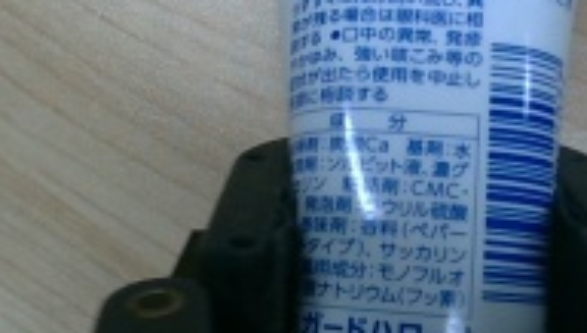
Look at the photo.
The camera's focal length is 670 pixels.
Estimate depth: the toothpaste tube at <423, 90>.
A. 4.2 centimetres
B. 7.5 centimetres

B

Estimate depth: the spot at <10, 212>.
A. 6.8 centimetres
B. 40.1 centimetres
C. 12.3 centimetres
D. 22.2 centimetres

C

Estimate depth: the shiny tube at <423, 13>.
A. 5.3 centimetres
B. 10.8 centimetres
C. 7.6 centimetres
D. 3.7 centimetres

C

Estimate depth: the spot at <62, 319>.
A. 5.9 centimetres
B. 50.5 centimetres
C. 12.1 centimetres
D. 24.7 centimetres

C

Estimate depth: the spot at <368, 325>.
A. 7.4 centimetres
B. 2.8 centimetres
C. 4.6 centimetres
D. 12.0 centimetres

A

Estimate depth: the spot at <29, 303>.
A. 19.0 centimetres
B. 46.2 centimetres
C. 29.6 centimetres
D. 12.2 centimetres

D

